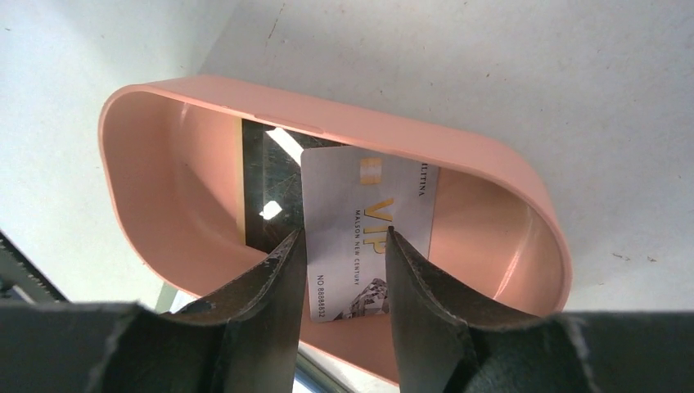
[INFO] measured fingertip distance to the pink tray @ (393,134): 0.053 m
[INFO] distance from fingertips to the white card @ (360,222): 0.010 m
